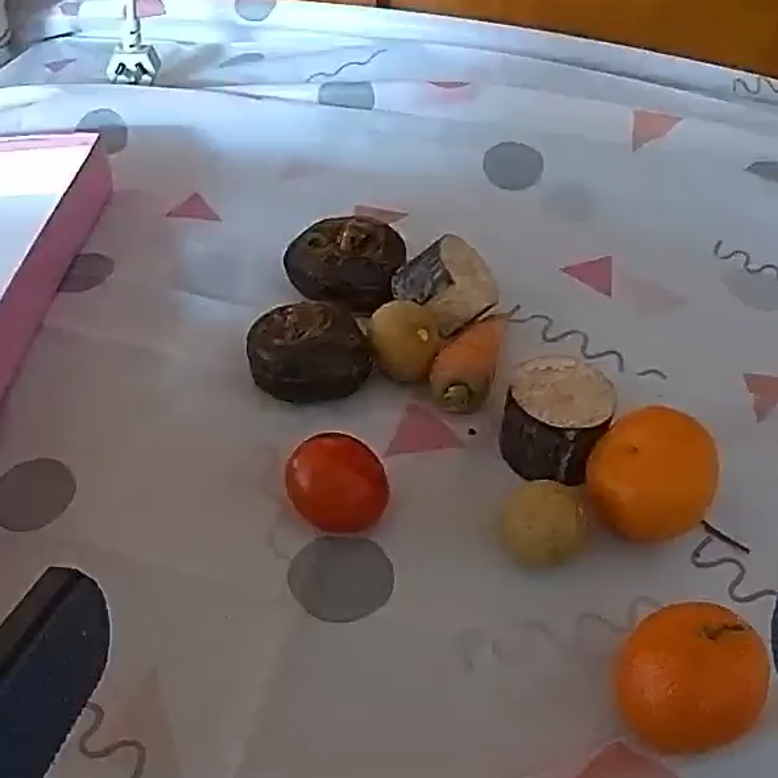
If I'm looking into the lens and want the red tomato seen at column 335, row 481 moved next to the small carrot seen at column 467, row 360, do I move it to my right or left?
left

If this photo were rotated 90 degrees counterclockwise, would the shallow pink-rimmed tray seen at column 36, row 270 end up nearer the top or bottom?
bottom

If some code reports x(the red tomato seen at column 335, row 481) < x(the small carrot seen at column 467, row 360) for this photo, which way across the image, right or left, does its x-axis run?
right

